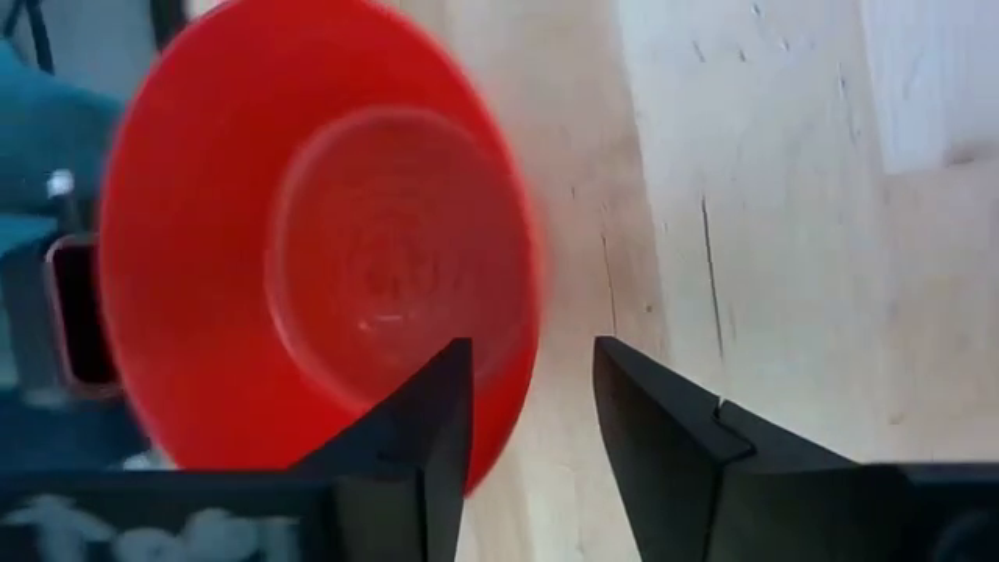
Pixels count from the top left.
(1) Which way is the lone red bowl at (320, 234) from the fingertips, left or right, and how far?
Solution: Left 6.4cm.
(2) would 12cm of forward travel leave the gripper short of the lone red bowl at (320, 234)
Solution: No.
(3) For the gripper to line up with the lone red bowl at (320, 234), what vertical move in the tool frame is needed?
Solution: Up 1.4cm.
